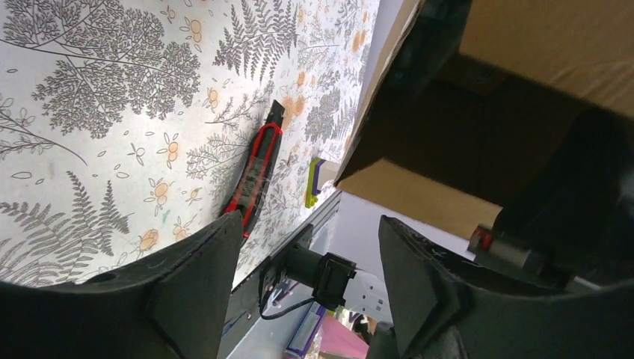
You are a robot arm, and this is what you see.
Prompt: How do the point at [329, 185] and the point at [163, 69] compare, which is closer to the camera? Use a full sentence.
Response: Comparing how far the point at [329, 185] and the point at [163, 69] are from the camera, the nearer is the point at [163, 69].

Prompt: Measure the straight-line distance from the point at [163, 69] to the point at [295, 335]. Use a full sentence.
Response: The Euclidean distance from the point at [163, 69] to the point at [295, 335] measures 0.788 metres.

Prompt: which of the point at [596, 300] and the point at [22, 277] does the camera see from farther away
Use a full sentence.
Response: Of the point at [596, 300] and the point at [22, 277], the more remote from the camera is the point at [22, 277].

Prompt: Depth of the point at [295, 335] from the viewer? Use a full sentence.
Response: From the look of it, the point at [295, 335] is 0.849 metres from the camera.

Prompt: Estimate the true distance between the point at [596, 300] and the point at [602, 229]. Reply in plain English.
Response: Straight-line distance, the point at [596, 300] to the point at [602, 229]: 0.114 metres.

